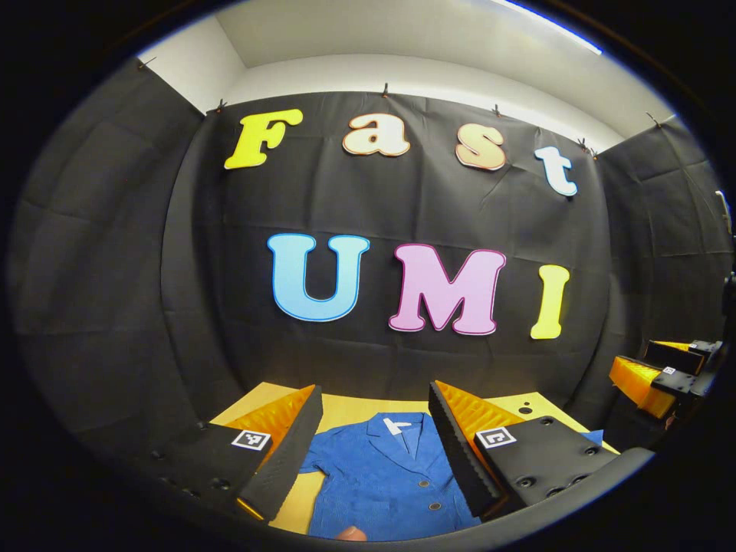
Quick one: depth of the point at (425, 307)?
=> ~75.8 cm
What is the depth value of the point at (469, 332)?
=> ~74.6 cm
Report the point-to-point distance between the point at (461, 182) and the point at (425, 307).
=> ~50.3 cm
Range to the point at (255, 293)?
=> ~79.6 cm
